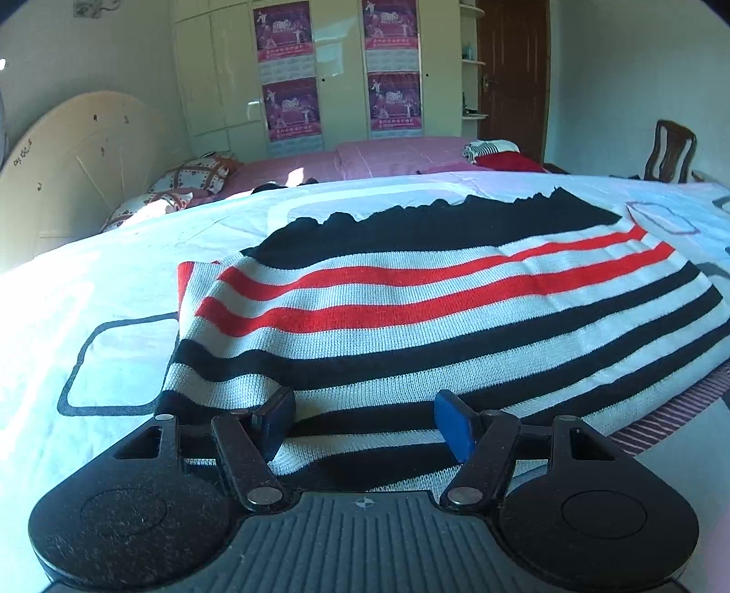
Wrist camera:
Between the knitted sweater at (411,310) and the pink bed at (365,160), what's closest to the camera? the knitted sweater
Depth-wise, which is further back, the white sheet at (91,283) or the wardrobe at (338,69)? the wardrobe
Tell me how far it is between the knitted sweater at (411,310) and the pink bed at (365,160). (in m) about 1.378 m
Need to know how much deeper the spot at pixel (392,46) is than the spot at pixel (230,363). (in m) about 1.688 m
